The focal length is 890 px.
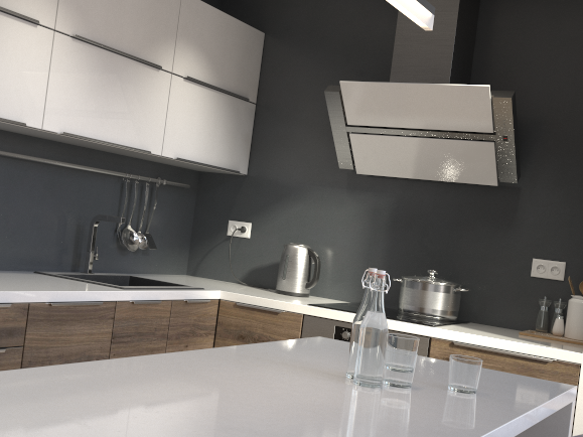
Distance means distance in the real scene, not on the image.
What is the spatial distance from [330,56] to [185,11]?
34.9 inches

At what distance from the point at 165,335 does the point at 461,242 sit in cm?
151

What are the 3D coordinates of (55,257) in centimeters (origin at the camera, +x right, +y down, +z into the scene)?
(-110, 18, 409)

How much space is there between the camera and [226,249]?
16.3 ft

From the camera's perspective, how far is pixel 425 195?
4.48m

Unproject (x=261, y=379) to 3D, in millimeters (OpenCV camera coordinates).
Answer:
(-67, 353, 1962)

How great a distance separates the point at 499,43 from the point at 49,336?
254 cm

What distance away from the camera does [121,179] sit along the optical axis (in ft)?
14.6

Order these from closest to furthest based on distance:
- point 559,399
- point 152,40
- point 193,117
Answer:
point 559,399 < point 152,40 < point 193,117

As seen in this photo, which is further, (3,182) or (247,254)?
(247,254)

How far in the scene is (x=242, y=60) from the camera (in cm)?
477

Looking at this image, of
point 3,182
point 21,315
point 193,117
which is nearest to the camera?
point 21,315

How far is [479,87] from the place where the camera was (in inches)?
157

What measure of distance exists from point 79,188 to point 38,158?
1.20ft

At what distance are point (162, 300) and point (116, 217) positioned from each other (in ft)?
1.59

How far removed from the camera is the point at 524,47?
431 cm

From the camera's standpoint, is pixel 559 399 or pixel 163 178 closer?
pixel 559 399

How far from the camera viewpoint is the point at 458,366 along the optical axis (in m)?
2.15

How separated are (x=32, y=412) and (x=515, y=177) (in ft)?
10.5

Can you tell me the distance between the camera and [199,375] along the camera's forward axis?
191cm

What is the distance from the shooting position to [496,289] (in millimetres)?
4294

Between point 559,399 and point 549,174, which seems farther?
point 549,174

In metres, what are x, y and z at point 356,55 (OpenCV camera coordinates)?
(0.34, -0.85, 4.70)
